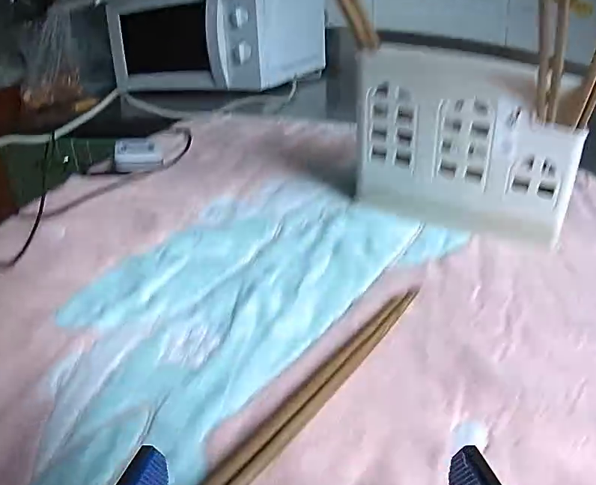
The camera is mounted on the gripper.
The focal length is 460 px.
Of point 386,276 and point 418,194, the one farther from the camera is point 418,194.
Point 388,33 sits 107.4 centimeters from the camera.
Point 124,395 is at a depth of 24.4 centimeters.
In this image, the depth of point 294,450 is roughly 20.8 centimeters.
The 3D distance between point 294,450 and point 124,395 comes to 10.7 centimeters.
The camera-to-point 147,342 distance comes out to 28.3 centimeters.
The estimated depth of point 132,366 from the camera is 26.4 centimeters.
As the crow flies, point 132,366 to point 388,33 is 106.6 centimeters.
